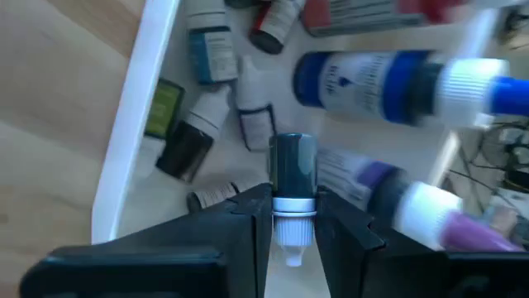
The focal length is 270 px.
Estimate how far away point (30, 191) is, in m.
0.10
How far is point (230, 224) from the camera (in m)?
0.07
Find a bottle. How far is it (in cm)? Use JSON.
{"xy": [212, 50], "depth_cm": 11.9}
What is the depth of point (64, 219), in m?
0.11
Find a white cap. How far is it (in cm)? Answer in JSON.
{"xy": [465, 83], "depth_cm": 9.0}
